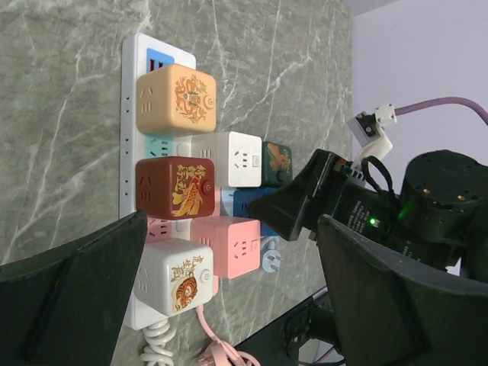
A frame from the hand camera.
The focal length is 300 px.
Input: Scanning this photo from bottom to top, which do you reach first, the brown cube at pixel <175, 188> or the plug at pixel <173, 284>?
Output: the plug
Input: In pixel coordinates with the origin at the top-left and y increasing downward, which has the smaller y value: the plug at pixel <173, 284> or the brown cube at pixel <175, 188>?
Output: the brown cube
